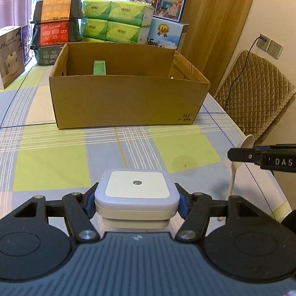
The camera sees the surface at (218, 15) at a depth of twenty-six inches.
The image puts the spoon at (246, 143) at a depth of eight inches.
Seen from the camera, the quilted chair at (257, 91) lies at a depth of thirty inches.
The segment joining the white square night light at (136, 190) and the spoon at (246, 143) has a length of seven inches.
